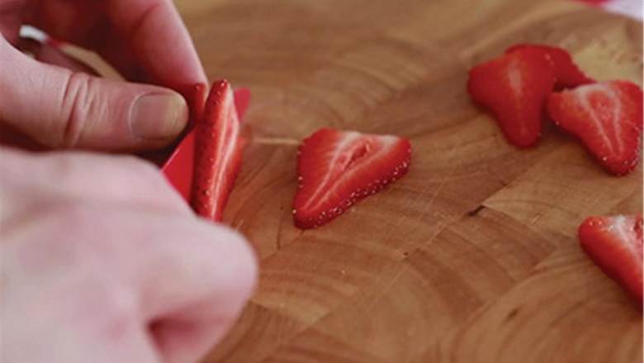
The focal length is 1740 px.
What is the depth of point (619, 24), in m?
0.523
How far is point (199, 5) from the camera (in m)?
0.548
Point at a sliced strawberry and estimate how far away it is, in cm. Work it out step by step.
Position in the image: (215, 153)
Endpoints: (210, 219), (224, 80)
Size in pixels = sqrt((224 - 210)^2 + (219 - 80)^2) = 140 px
Physical size ≈ 3.6 cm
Depth = focal length * physical size / size in pixels = 1740 * 3.6 / 140 = 44.7 cm
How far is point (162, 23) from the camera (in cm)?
48.6
